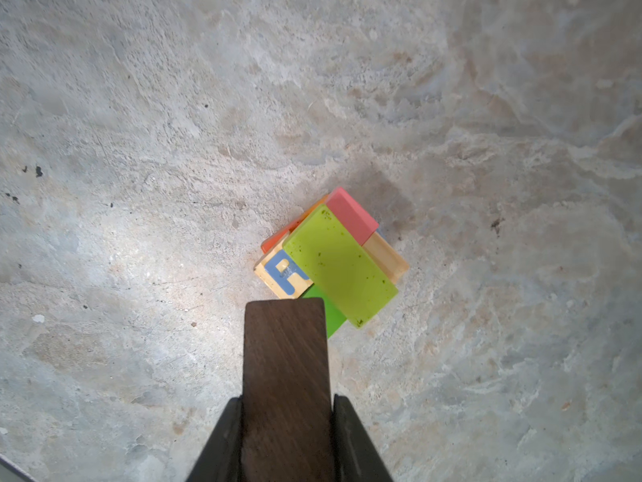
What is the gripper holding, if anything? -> A dark brown wooden block
camera to the lime green slab near (337, 263) distance pls -> Roughly 0.146 metres.
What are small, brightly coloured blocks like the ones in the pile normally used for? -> They are normally used as toys for stacking and building.
At what distance from the camera does the dark brown block near (283, 354) appear? -> About 0.099 metres from the camera.
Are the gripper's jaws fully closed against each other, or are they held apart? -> The jaws are held apart, with an object between them.
Work out how far point (465, 461) is from the camera's viewpoint. -> About 0.258 metres from the camera.
For the log: distance between point (445, 262) and point (124, 241)? -> My estimate is 0.238 metres.
